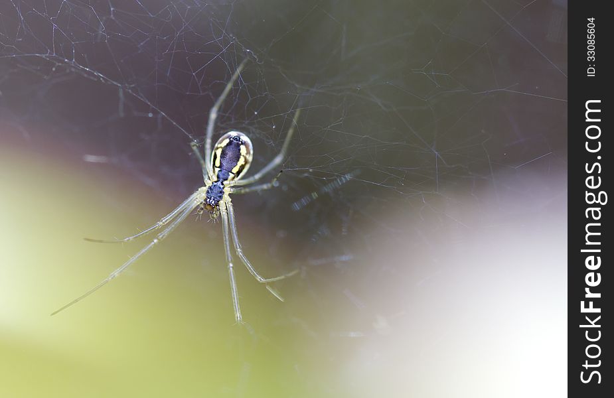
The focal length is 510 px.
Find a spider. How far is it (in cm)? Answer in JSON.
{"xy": [216, 197], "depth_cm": 3.1}
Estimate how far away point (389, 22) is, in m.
0.03
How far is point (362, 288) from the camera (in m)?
0.04
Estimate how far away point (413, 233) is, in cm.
3.8
